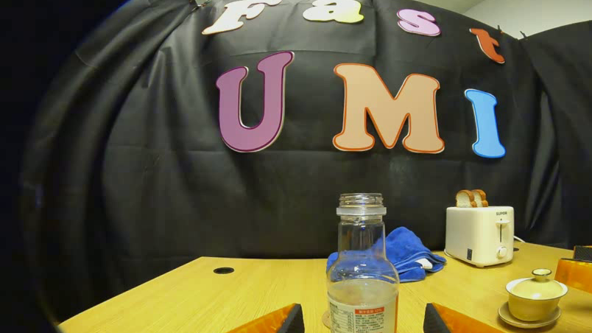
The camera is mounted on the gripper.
### Report the depth value at point (247,93). Use m.
0.651

### Report the depth value at the wooden table near (202,305). Use m.
0.306

### Report the depth value at point (493,209). Use m.
0.369

### Report the depth value at point (469,59). Use m.
0.645

